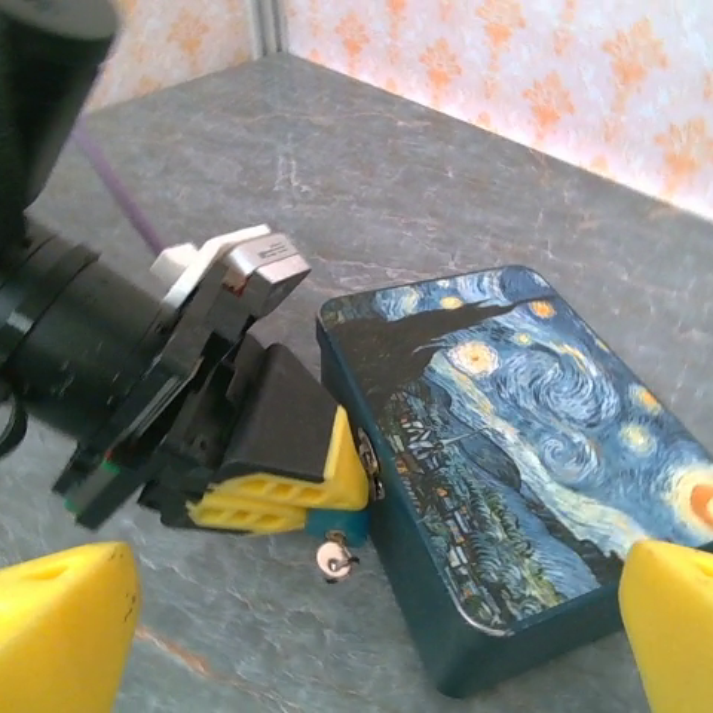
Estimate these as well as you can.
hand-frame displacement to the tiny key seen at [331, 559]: Left 17 millimetres, then down 91 millimetres, then forward 92 millimetres
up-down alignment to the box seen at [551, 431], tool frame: Down 64 millimetres
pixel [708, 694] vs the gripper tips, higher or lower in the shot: Lower
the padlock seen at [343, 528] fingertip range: 144 millimetres
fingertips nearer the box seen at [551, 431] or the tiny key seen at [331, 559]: The tiny key
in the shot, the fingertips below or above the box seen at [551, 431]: Below
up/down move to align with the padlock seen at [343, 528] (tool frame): Down 93 millimetres
